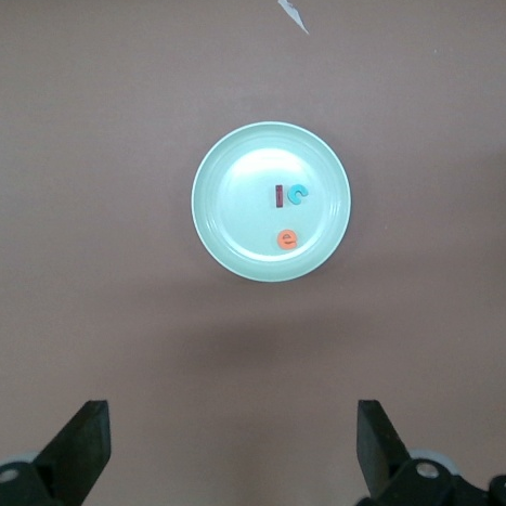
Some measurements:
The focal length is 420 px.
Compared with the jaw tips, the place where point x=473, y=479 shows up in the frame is lower.
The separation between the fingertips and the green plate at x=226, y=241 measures 0.384 m.
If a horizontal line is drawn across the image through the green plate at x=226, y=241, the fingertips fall below it.
